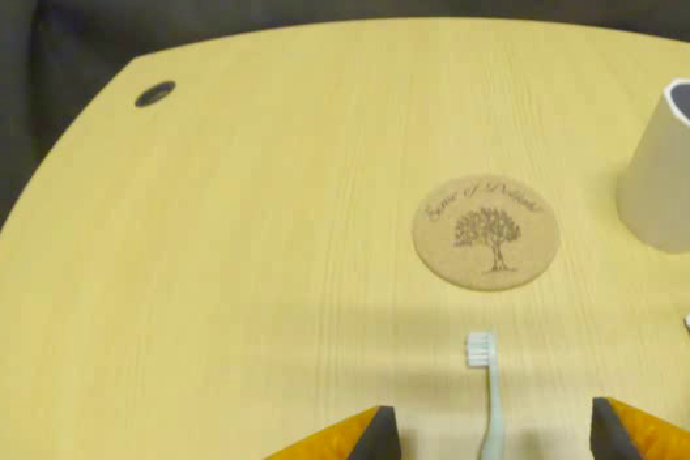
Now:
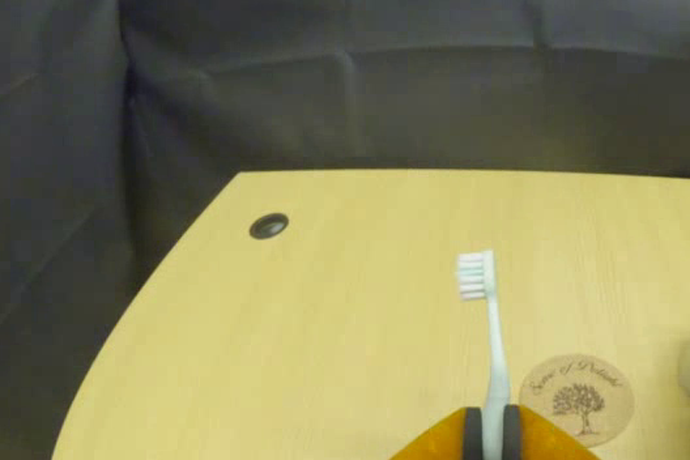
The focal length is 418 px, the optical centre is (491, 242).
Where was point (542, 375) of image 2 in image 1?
[442, 199]
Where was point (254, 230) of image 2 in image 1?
[140, 101]
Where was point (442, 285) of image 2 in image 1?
[330, 121]
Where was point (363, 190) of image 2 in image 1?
[258, 51]
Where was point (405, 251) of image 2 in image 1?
[294, 95]
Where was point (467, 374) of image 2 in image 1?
[350, 211]
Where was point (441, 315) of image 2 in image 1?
[325, 149]
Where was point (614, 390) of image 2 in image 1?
[533, 215]
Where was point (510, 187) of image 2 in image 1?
[415, 34]
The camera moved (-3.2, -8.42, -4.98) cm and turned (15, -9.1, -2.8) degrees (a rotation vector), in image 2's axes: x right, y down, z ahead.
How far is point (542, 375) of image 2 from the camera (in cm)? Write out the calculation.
Same point in image 1: (442, 199)
Lens distortion: too large to triangulate
Estimated depth ~ 33.8 cm
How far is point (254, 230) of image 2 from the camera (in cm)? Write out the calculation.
Same point in image 1: (140, 101)
Lens distortion: too large to triangulate
Estimated depth ~ 51.4 cm
